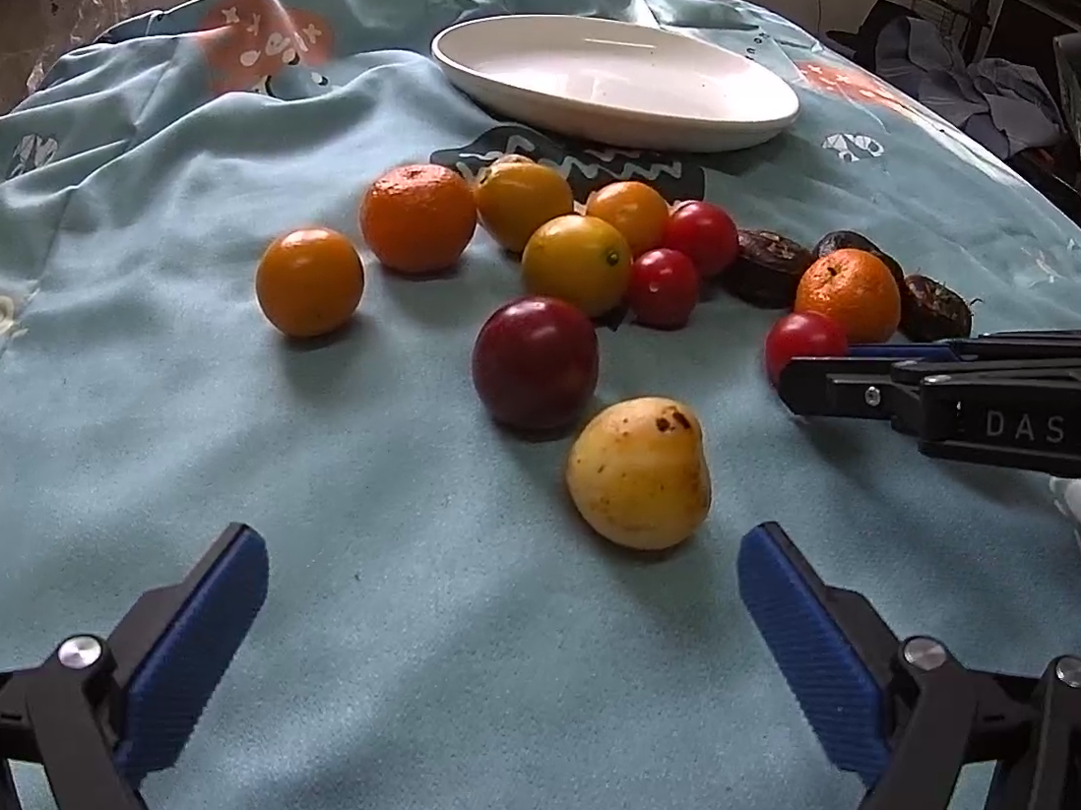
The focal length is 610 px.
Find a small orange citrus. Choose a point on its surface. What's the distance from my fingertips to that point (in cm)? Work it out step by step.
Where the fingertips would meet: at (500, 514), depth ~ 13.1 cm
Small orange citrus: at (415, 210), depth ~ 21.7 cm
Forward = object depth - fingertip depth = 21.7 - 13.1 = 8.6 cm
Right of the fingertips ~ -3.1 cm
Down from the fingertips ~ -8.9 cm
Straight-line distance = sqrt(forward**2 + right**2 + down**2) = sqrt(8.6**2 + (-3.1)**2 + (-8.9)**2) = 12.8 cm
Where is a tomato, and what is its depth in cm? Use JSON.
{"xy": [700, 231], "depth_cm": 22.1}
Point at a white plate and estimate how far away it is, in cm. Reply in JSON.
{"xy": [629, 85], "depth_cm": 41.5}
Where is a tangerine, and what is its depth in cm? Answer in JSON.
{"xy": [312, 272], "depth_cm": 19.1}
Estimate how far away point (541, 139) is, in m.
0.305
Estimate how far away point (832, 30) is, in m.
1.215
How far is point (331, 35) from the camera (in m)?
0.429
